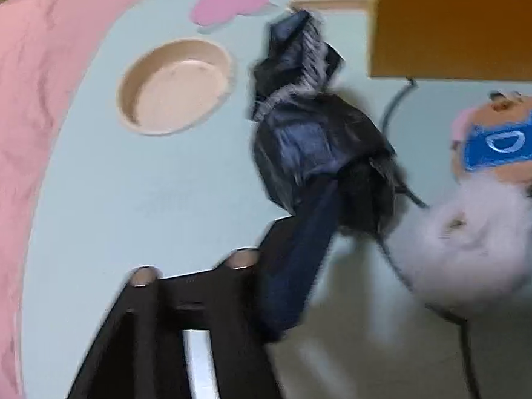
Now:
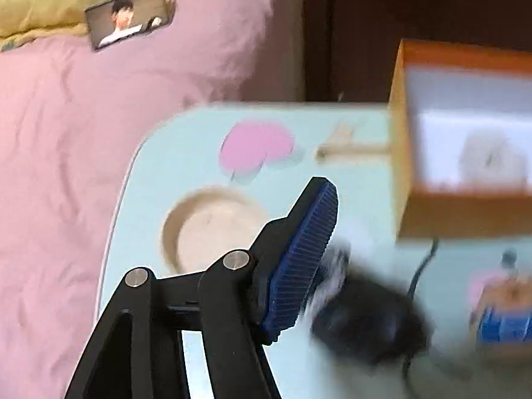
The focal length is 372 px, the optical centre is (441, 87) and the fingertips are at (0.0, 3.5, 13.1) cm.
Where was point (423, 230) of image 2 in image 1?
[399, 69]
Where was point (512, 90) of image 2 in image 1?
out of view
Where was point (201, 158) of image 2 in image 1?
[170, 23]
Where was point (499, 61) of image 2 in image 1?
out of view
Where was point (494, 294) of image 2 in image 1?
[480, 114]
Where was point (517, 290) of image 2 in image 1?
[508, 104]
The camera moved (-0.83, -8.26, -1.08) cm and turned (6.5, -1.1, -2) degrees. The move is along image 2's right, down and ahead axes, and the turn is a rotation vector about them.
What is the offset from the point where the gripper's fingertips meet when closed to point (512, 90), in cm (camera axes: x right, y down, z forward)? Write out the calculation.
In image 1: out of view, so can't triangulate
Estimated depth ≈ 31.3 cm
Right of the camera = (x − centre x) × depth ÷ focal length = (512 − 441) × 31.3 ÷ 372 = 6.0 cm
Down from the camera = (y − centre y) × depth ÷ focal length = (90 − 87) × 31.3 ÷ 372 = 0.3 cm
Offset = (right, down, depth) − fingertips = (6.0, 0.3, 31.3) − (0.0, 3.5, 13.1) = (6.0, -3.2, 18.2) cm
If I closed now, would that point be between the fingertips? no
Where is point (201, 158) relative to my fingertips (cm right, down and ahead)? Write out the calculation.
In image 1: (170, 23)
Lens distortion: too large to triangulate
Estimated depth ≈ 22.8 cm
Right of the camera ≈ -17.6 cm
Down from the camera ≈ 5.2 cm
Offset = (right, down, depth) − fingertips = (-17.6, 5.2, 22.8) − (0.0, 3.5, 13.1) = (-17.6, 1.7, 9.7) cm
If I closed now, would that point be between the fingertips? no
